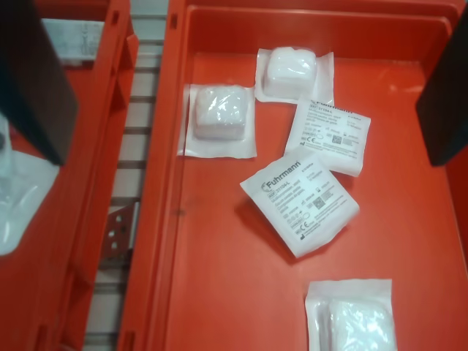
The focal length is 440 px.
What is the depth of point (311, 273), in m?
0.386
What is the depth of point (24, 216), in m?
0.397
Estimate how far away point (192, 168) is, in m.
0.433
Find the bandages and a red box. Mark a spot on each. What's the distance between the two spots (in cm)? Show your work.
Bandages: at (300, 202), depth ≈ 38.4 cm
Red box: at (220, 293), depth ≈ 37.6 cm
Difference in the image plane ≈ 10.2 cm
Depth difference = 38.4 - 37.6 = 0.8 cm
Total distance = √(difference in the image plane² + depth difference²) = √(10.2² + 0.8²) = 10.2 cm
